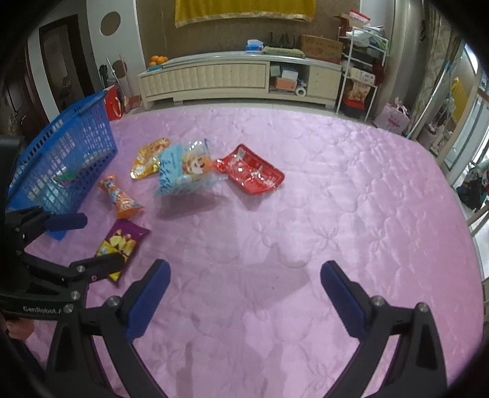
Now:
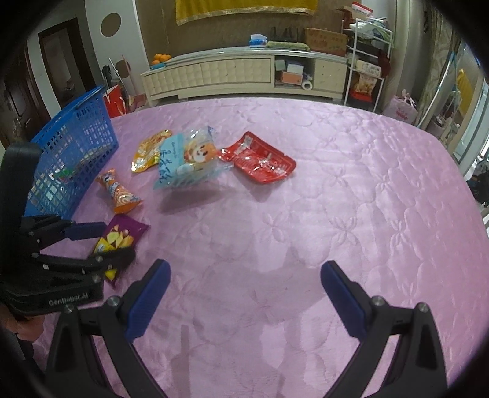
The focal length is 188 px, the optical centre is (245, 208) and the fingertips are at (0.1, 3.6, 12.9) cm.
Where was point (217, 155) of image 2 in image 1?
[212, 167]
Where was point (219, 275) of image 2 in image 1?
[215, 275]
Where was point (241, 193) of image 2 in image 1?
[234, 202]
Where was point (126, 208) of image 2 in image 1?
[128, 213]
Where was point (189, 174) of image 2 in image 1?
[187, 184]
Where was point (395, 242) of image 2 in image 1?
[374, 248]
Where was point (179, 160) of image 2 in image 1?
[178, 171]
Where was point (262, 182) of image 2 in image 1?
[253, 193]
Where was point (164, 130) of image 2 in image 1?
[162, 138]
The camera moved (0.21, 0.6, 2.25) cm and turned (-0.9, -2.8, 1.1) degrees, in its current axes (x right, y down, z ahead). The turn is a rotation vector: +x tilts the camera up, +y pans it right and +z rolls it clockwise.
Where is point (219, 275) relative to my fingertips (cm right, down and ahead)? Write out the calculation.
Same point in image 1: (215, 275)
Lens distortion: small
Without the rotation = (215, 275) rotated by (0.9, 2.8, -1.1) degrees = (226, 272)
Parallax in x = 226 - 219 = 7 px, too small to triangulate
Depth ≈ 15.1 cm
Right of the camera ≈ -2.2 cm
Down from the camera ≈ 5.7 cm
From the fingertips = (right, down, depth) - fingertips = (-2.2, 5.7, 15.1) - (0.1, 3.6, 12.9) = (-2.3, 2.1, 2.2) cm
Between the fingers? no
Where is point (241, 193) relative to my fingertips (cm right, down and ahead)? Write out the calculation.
Same point in image 1: (234, 202)
Lens distortion: small
Without the rotation = (234, 202) rotated by (0.9, 2.8, -1.1) degrees = (243, 199)
Parallax in y = 199 - 193 = 6 px, too small to triangulate
Depth ≈ 20.0 cm
Right of the camera = (x - centre x) · depth / focal length = (241 - 245) · 20.0 / 188 = -0.4 cm
Down from the camera = (y - centre y) · depth / focal length = (193 - 208) · 20.0 / 188 = -1.6 cm
From the fingertips = (right, down, depth) - fingertips = (-0.4, -1.6, 20.0) - (0.1, 3.6, 12.9) = (-0.5, -5.2, 7.1) cm
Between the fingers? no
